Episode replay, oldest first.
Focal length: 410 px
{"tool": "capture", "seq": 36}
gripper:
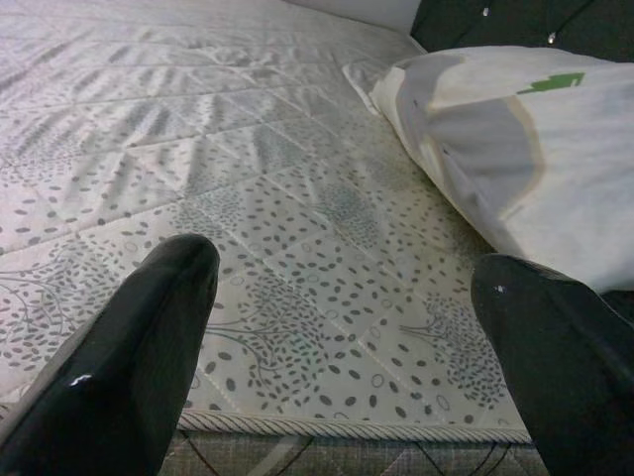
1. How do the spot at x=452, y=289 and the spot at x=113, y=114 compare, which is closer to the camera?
The spot at x=452, y=289
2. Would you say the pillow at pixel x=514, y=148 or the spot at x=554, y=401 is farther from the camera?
The pillow at pixel x=514, y=148
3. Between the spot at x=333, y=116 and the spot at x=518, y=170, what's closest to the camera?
The spot at x=518, y=170
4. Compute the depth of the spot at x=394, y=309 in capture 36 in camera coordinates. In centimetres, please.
33.0 centimetres
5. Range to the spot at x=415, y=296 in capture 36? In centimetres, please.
35.2 centimetres
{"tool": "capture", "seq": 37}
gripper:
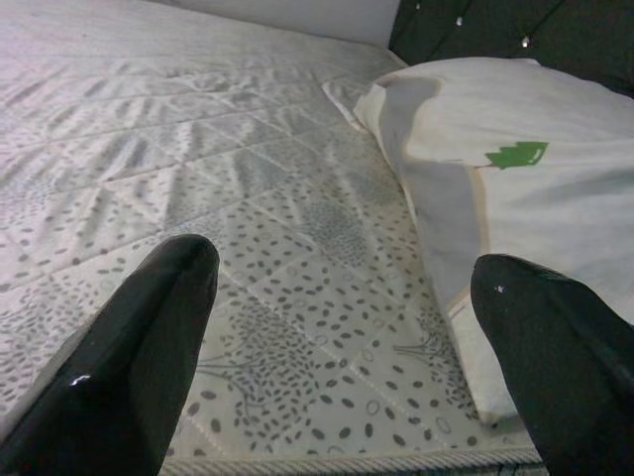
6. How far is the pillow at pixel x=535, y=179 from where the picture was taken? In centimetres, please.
27.0 centimetres
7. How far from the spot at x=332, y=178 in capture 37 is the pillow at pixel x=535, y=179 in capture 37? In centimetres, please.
28.0 centimetres
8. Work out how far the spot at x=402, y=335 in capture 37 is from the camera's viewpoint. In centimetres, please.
31.7 centimetres
